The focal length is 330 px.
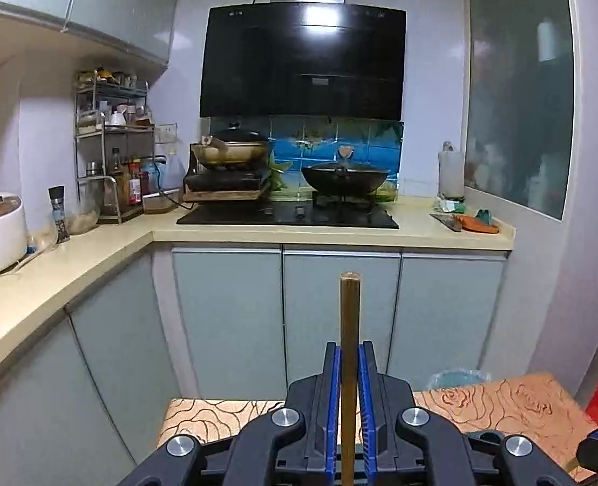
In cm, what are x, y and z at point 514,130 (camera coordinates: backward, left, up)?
(-94.0, -73.3, 41.5)

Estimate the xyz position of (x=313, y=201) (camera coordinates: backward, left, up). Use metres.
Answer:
(-1.275, -0.053, 0.159)

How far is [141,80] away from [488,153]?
155.6cm

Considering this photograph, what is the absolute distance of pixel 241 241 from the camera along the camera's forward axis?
100.8cm

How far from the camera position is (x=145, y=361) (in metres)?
0.952

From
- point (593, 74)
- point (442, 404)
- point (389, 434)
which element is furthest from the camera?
point (593, 74)

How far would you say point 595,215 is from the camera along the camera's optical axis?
2.065 ft

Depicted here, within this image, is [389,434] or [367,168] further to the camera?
[367,168]

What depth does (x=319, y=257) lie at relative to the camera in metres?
1.006

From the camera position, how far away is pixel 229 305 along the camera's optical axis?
1073 mm

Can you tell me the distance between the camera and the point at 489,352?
3.398 ft

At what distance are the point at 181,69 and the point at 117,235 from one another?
0.893m

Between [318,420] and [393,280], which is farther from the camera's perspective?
[393,280]

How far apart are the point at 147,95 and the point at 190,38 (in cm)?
34.4

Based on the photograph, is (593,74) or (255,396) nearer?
(593,74)

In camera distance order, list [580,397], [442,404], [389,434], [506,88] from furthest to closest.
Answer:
[580,397]
[506,88]
[442,404]
[389,434]

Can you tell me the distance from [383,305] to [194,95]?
1242mm

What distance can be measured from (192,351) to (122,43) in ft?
3.935

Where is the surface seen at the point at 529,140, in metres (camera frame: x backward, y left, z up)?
(-0.845, -0.722, 0.353)

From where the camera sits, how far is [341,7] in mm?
1147

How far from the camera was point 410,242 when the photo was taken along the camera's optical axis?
3.193 ft

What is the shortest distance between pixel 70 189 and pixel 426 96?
153.7cm

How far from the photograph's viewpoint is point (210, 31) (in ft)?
3.956
